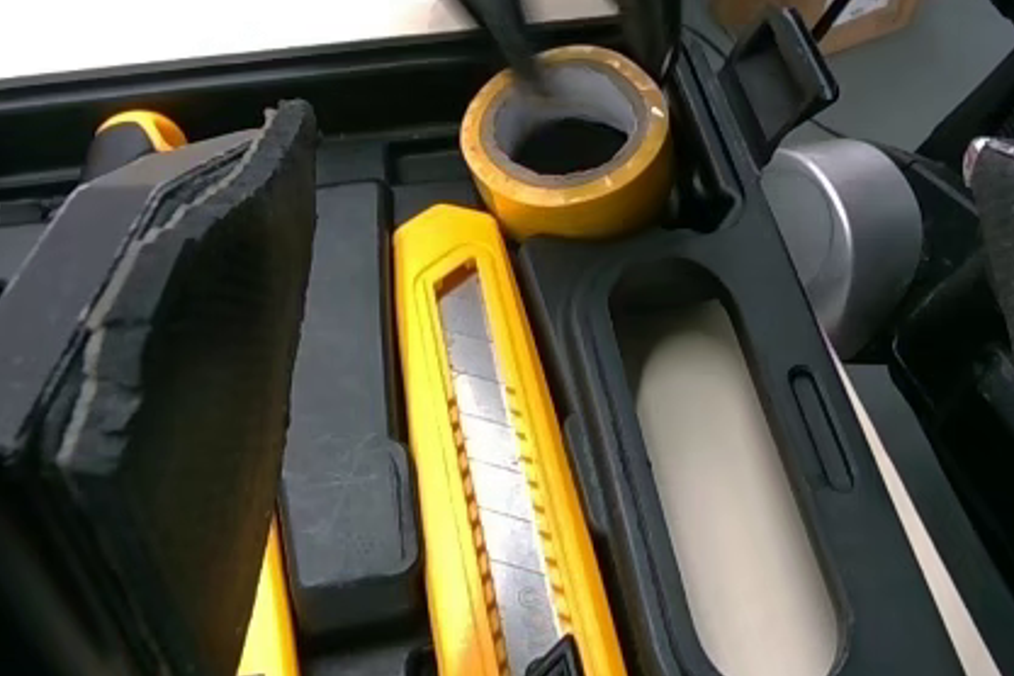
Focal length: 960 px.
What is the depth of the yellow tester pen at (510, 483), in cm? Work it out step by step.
Actual size ≈ 2.9 cm
Edge pixels: (422, 507), (568, 469)
Apparent size = √((568 − 422)² + (507 − 469)²) = 151 px
Depth = focal length × actual size ÷ apparent size = 960 × 2.9 ÷ 151 = 18.4 cm
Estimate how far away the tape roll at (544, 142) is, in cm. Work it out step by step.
Actual size ≈ 4.7 cm
Edge pixels: (463, 142), (667, 142)
Apparent size = 667 − 463 = 204 px
Depth = focal length × actual size ÷ apparent size = 960 × 4.7 ÷ 204 = 22.1 cm
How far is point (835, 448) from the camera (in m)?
0.185
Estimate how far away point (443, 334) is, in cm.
20.6
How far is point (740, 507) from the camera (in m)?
0.190
